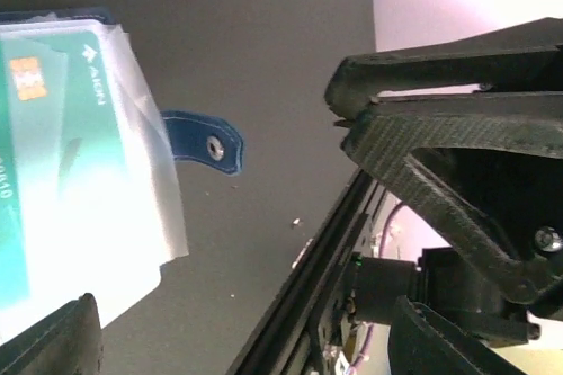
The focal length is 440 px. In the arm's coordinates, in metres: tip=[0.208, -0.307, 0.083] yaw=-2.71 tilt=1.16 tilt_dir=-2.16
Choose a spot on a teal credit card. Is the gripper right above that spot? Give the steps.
Teal credit card: pixel (18, 109)
Spot straight below the gripper: (45, 292)
Error right in the image ≈ -0.012 m
Error up in the image ≈ 0.051 m
Image right, in the arm's axes = (cos(yaw), sin(yaw)) = (cos(-2.71), sin(-2.71)) = (-0.908, -0.418)
Image up, in the arm's axes = (-sin(yaw), cos(yaw)) = (0.418, -0.908)
Move = error right × image right + error up × image up = -0.012 × (-0.908, -0.418) + 0.051 × (0.418, -0.908) = (0.032, -0.041) m
New position = tip + move = (0.208, -0.307) + (0.032, -0.041) = (0.240, -0.348) m
Distance to move = √(0.032² + (-0.041)²) = 0.052 m
Lined up (within 0.02 m)? 0.052 ≥ 0.02, so no
